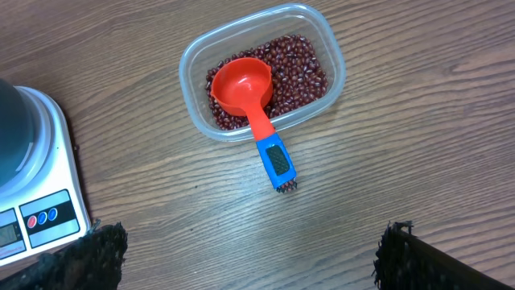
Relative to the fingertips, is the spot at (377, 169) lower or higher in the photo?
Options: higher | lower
higher
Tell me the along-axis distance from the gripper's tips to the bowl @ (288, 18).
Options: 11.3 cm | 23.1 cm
23.1 cm
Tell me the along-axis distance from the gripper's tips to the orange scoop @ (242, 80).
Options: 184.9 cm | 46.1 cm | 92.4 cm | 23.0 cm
23.0 cm
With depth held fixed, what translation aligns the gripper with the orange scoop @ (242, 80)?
left: 1.6 cm and up: 1.2 cm
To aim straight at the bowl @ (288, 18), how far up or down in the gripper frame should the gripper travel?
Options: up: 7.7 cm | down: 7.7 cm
up: 7.7 cm
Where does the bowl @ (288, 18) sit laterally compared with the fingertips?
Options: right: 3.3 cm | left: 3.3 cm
right: 3.3 cm
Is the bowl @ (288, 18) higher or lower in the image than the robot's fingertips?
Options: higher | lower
higher
